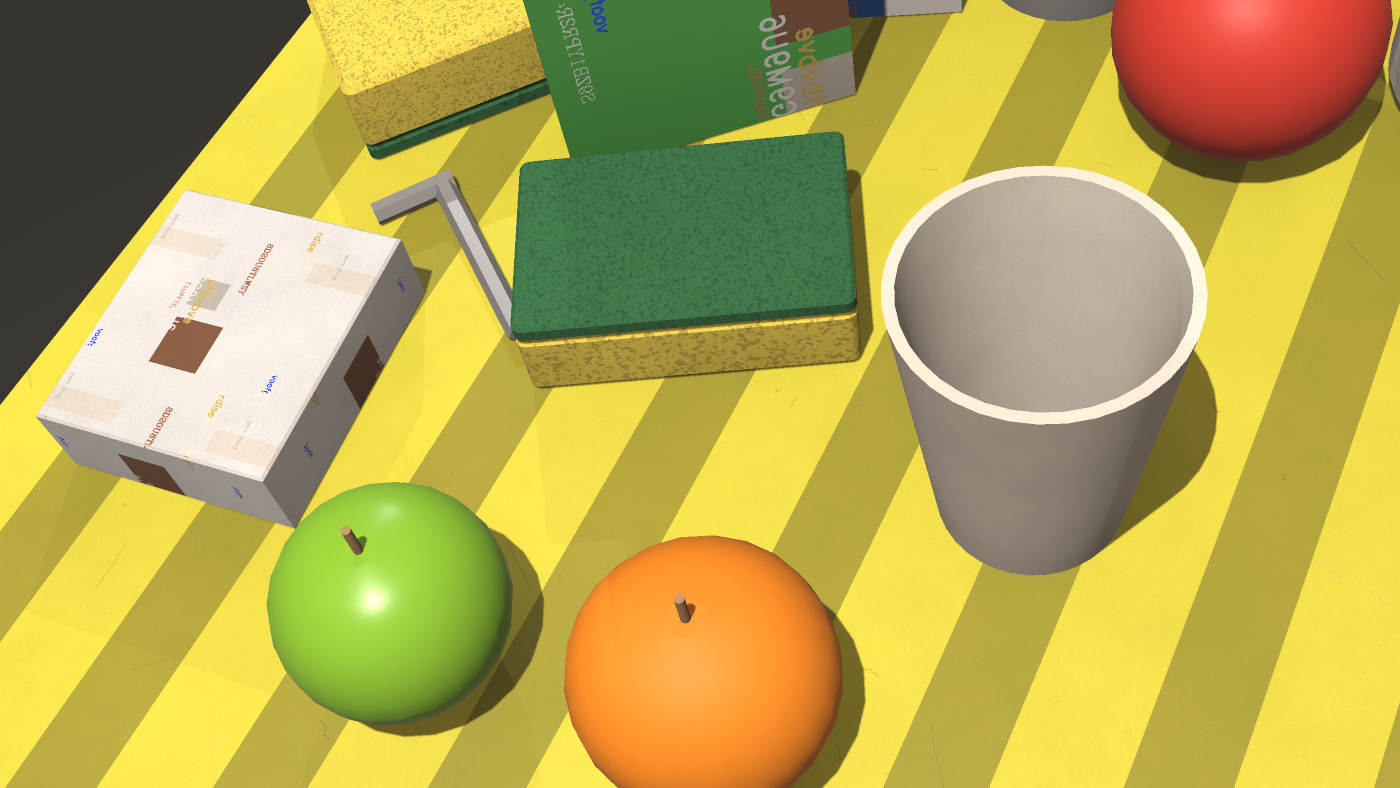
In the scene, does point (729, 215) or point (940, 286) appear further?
point (729, 215)

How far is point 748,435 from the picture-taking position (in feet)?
1.582

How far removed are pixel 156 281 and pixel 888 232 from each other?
0.219m

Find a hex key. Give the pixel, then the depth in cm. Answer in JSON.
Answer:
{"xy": [463, 232], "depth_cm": 52.9}

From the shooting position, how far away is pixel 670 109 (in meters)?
0.530

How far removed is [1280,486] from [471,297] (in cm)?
24.1

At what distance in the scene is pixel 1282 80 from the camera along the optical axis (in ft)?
1.512

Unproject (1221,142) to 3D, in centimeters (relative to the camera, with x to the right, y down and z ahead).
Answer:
(14.7, -7.1, 48.2)

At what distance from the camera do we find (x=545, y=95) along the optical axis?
56.5 cm

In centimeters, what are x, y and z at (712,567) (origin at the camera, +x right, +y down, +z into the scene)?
(0.3, 4.0, 39.4)

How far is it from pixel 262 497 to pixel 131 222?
1.116 metres

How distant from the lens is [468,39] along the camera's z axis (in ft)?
1.762

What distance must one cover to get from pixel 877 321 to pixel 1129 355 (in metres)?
0.091

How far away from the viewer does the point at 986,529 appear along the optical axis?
16.83 inches

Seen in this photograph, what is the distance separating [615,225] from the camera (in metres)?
0.491

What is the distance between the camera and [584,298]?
47.8cm

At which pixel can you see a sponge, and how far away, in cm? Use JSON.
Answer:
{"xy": [685, 261], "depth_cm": 48.1}

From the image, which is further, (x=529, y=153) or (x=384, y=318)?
(x=529, y=153)
